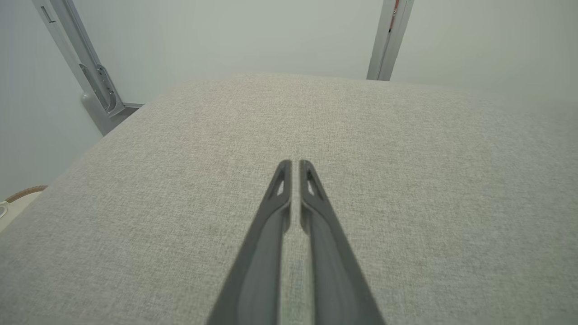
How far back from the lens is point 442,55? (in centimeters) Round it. Approximately 62 centimeters.
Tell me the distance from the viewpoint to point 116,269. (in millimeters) Looks like 148 millimeters.
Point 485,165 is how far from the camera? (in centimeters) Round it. Roughly 21 centimeters.
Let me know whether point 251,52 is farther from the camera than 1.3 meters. Nope.
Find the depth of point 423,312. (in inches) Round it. It's 5 inches away.
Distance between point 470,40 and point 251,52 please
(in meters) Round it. They're about 0.62 meters apart.
